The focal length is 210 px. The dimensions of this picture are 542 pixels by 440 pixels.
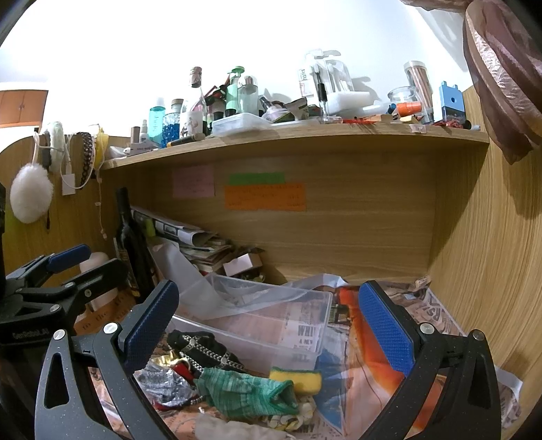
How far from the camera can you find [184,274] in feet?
1.463

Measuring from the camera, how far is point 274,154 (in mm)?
452

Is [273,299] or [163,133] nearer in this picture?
[163,133]

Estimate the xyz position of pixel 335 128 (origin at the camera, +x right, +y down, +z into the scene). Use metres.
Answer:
(0.079, -0.112, 0.238)

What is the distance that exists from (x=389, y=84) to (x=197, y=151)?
457 millimetres

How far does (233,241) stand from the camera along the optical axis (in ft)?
1.840

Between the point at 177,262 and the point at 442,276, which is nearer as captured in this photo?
the point at 442,276

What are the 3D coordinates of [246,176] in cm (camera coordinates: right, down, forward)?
(-5.9, -10.6, 51.5)

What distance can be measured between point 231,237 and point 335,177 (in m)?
0.303

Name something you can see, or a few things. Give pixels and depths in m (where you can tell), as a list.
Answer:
- silver chain [201,347]
- yellow sponge [298,379]: 0.196 m
- dark wine bottle [133,246]: 0.387 m
- green knit cloth [246,392]: 0.181 m
- silver mesh pouch [158,381]
- clear plastic bin [322,320]

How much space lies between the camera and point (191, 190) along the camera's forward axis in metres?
0.568

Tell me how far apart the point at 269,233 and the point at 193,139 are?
0.303 m

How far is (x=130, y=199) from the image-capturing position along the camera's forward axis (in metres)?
0.506

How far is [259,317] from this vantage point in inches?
15.82

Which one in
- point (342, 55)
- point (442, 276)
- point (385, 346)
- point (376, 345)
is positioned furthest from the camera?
point (342, 55)

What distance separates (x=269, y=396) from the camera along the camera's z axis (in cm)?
17.3

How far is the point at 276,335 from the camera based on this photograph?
0.349 metres

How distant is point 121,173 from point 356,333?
664mm
